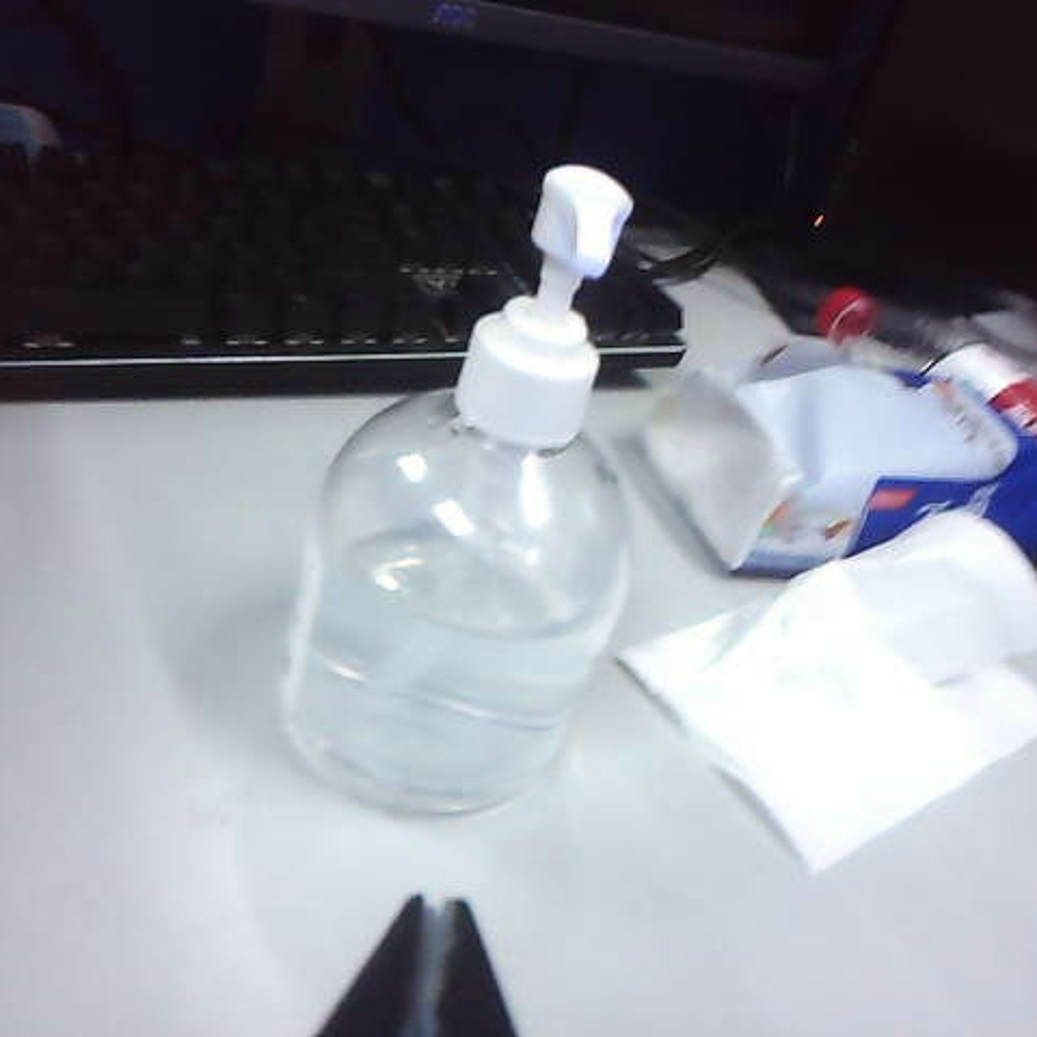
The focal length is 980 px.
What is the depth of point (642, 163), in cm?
72.2
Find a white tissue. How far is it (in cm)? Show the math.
Pixel: (813, 701)
Edges: (803, 575), (938, 796)
Size in the image = sqrt((938 - 803)^2 + (796 - 575)^2) = 259 px
Real size ≈ 8.6 cm
Distance = focal length * real size / size in the image = 980 * 8.6 / 259 = 32.5 cm
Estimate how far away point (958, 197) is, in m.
0.67
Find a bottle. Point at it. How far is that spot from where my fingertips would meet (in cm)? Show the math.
Where the fingertips would meet: pixel (436, 914), depth ≈ 9.5 cm
Bottle: pixel (467, 545), depth ≈ 22.2 cm
Ahead = object depth - fingertip depth = 22.2 - 9.5 = 12.7 cm
Right of the fingertips ≈ -0.5 cm
Down from the fingertips ≈ -3.2 cm
Total distance = sqrt(ahead^2 + right^2 + down^2) = sqrt(12.7^2 + (-0.5)^2 + (-3.2)^2) = 13.1 cm
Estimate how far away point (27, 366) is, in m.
0.35
